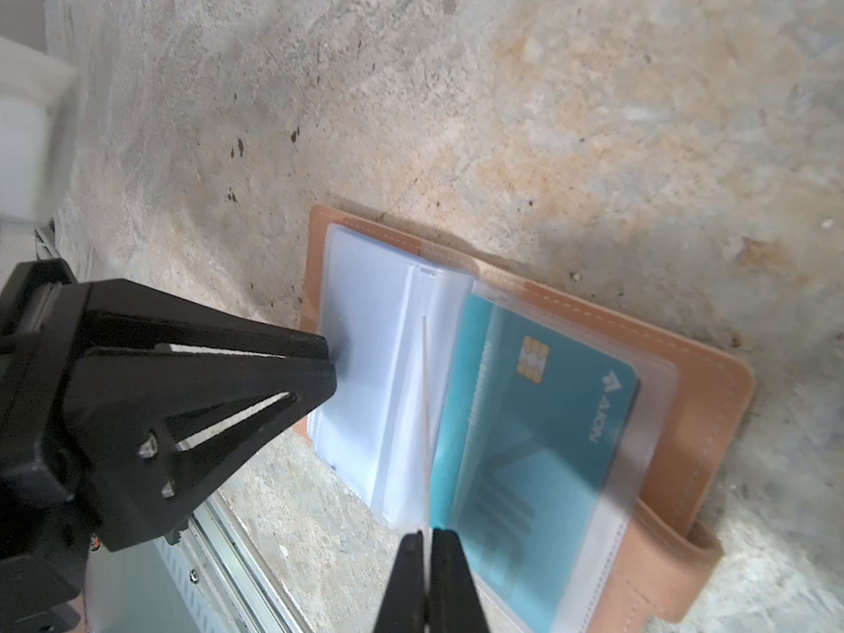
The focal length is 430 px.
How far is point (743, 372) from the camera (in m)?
0.098
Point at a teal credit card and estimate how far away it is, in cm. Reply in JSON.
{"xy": [537, 404], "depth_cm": 12.3}
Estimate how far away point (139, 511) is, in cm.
14.9
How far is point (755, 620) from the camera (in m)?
0.110
